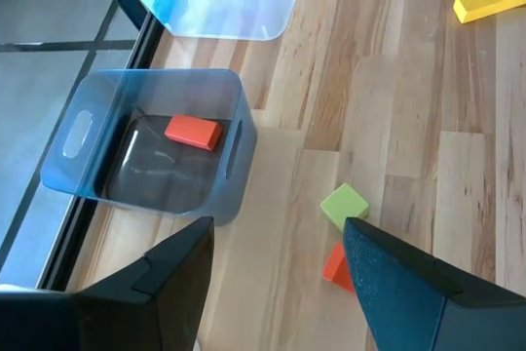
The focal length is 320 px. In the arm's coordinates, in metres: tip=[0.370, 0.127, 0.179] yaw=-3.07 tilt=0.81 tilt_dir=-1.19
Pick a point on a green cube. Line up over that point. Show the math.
Green cube: pixel (345, 204)
Where the gripper would land: (332, 279)
Error right in the image: about 0.017 m
Error up in the image: about 0.061 m
Image right, in the arm's axes = (cos(yaw), sin(yaw)) = (cos(-3.07), sin(-3.07)) = (-0.997, -0.072)
Image up, in the arm's axes = (-sin(yaw), cos(yaw)) = (0.072, -0.997)
Move = error right * image right + error up * image up = 0.017 * (-0.997, -0.072) + 0.061 * (0.072, -0.997) = (-0.013, -0.062) m
New position = tip + move = (0.370, 0.127) + (-0.013, -0.062) = (0.357, 0.065) m
Distance to move = sqrt((-0.013)^2 + (-0.062)^2) = 0.063 m
Lined up before moving (within 0.02 m)? 0.063 >= 0.02, so no
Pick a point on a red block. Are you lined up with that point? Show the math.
Red block: pixel (337, 265)
Where the gripper would land: (332, 279)
Error right in the image: about 0.006 m
Error up in the image: about 0.011 m
Image right, in the arm's axes = (cos(yaw), sin(yaw)) = (cos(-3.07), sin(-3.07)) = (-0.997, -0.072)
Image up, in the arm's axes = (-sin(yaw), cos(yaw)) = (0.072, -0.997)
Move = error right * image right + error up * image up = 0.006 * (-0.997, -0.072) + 0.011 * (0.072, -0.997) = (-0.005, -0.011) m
New position = tip + move = (0.370, 0.127) + (-0.005, -0.011) = (0.365, 0.116) m
Distance to move = sqrt((-0.005)^2 + (-0.011)^2) = 0.012 m
Lined up (within 0.02 m)? 0.012 < 0.02, so yes
